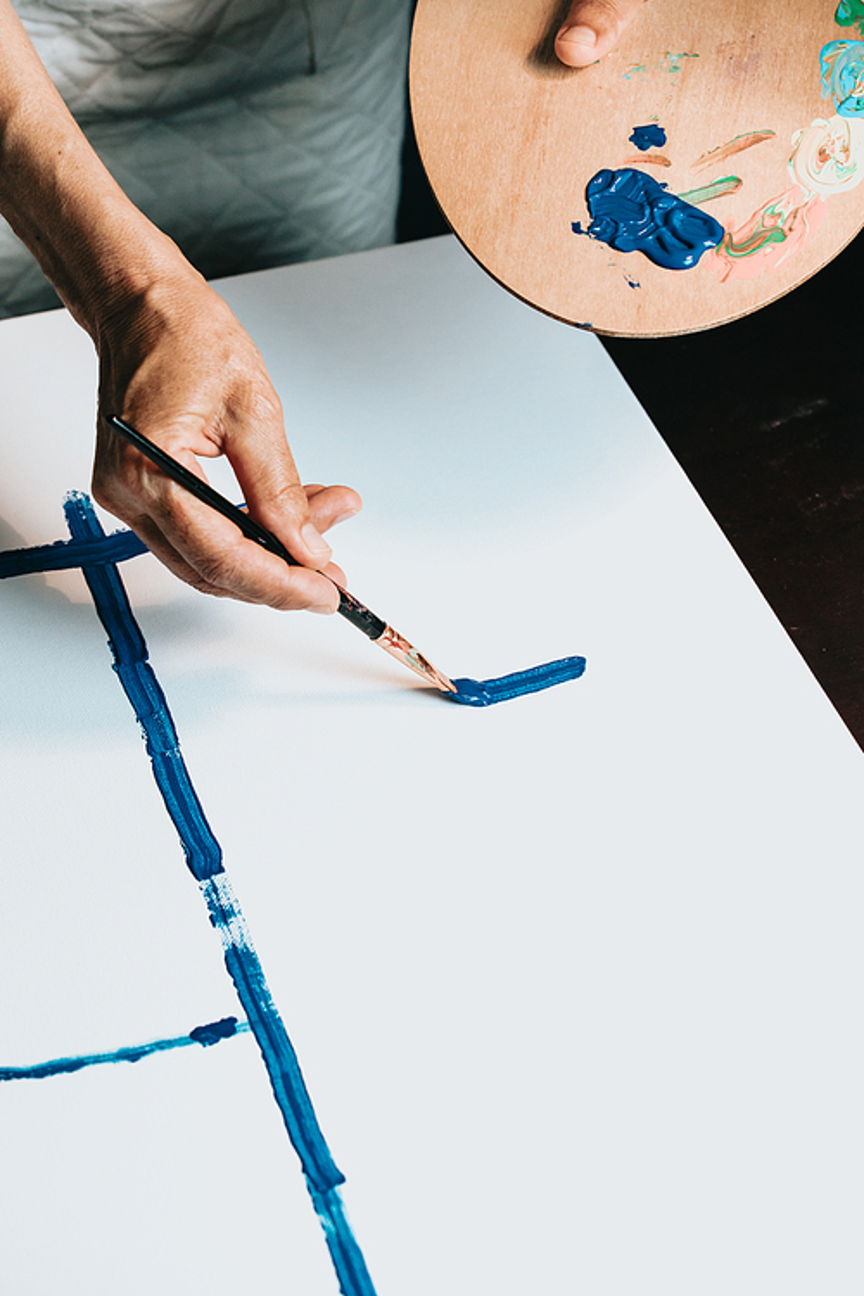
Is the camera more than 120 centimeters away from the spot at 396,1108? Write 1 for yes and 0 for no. 0
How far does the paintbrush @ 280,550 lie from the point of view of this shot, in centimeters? 54.0 centimeters.
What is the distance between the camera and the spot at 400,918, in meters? 0.540 meters.
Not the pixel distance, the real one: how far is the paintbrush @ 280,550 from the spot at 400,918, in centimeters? 14.9 centimeters.
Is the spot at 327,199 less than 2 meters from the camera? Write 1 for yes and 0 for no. 1
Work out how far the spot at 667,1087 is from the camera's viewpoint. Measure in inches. 20.1 inches.
